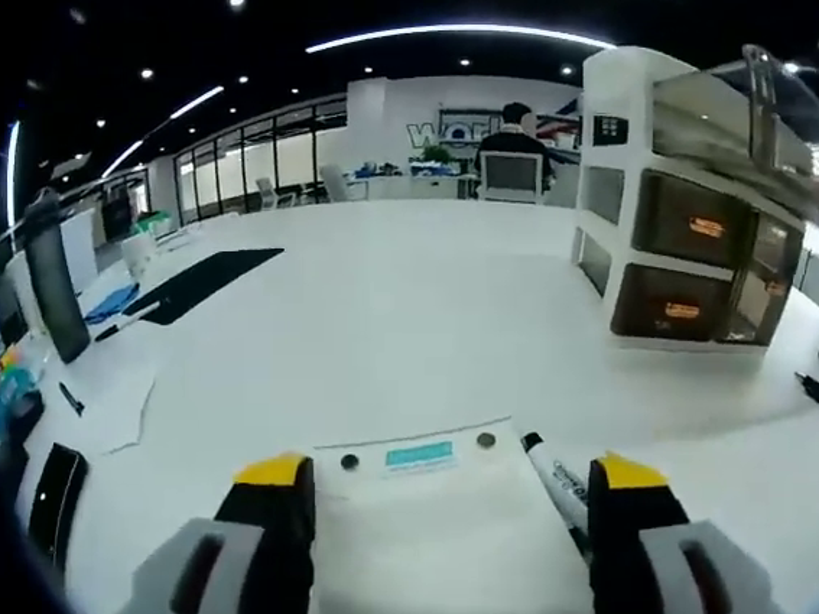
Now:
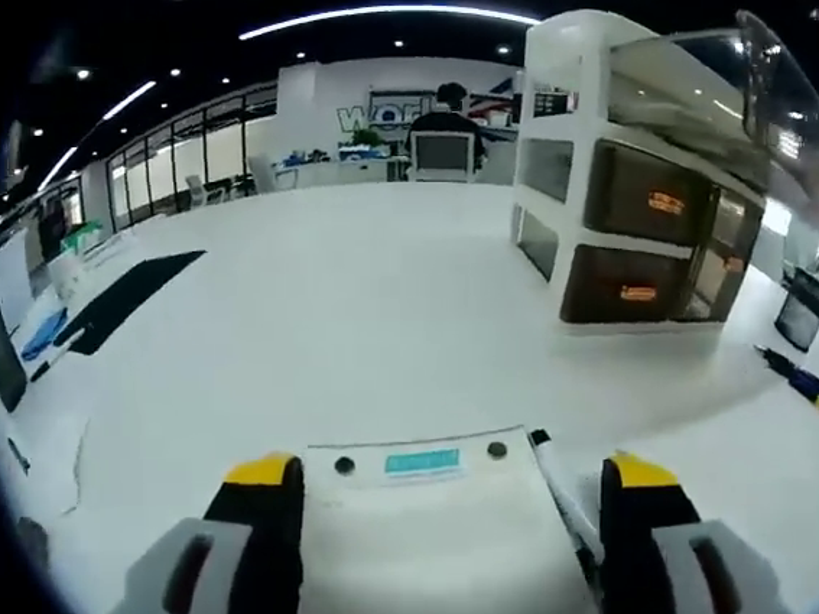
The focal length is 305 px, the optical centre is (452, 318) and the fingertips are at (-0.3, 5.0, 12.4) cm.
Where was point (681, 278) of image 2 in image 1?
[723, 299]
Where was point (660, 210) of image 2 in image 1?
[702, 233]
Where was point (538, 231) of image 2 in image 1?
[595, 252]
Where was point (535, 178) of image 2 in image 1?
[594, 203]
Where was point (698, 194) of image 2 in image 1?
[738, 219]
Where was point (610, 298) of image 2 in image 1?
[657, 315]
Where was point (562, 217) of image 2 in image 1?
[615, 238]
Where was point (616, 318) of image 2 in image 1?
[662, 335]
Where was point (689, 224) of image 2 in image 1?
[730, 247]
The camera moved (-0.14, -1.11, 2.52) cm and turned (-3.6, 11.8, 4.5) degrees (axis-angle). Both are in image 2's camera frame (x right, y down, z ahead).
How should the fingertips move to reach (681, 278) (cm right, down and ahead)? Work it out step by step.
Same point in image 1: (723, 299)
Lens distortion: too large to triangulate
Depth by eye ≈ 19.5 cm
Right of the camera ≈ 18.5 cm
Down from the camera ≈ -3.3 cm
From the fingertips = (right, down, depth) - fingertips = (18.5, -3.3, 19.5) - (-0.3, 5.0, 12.4) = (18.8, -8.3, 7.1) cm
Between the fingers? no
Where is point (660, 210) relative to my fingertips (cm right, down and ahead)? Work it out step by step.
Same point in image 1: (702, 233)
Lens distortion: too large to triangulate
Depth by eye ≈ 16.2 cm
Right of the camera ≈ 14.1 cm
Down from the camera ≈ -7.4 cm
From the fingertips = (right, down, depth) - fingertips = (14.1, -7.4, 16.2) - (-0.3, 5.0, 12.4) = (14.4, -12.4, 3.8) cm
Between the fingers? no
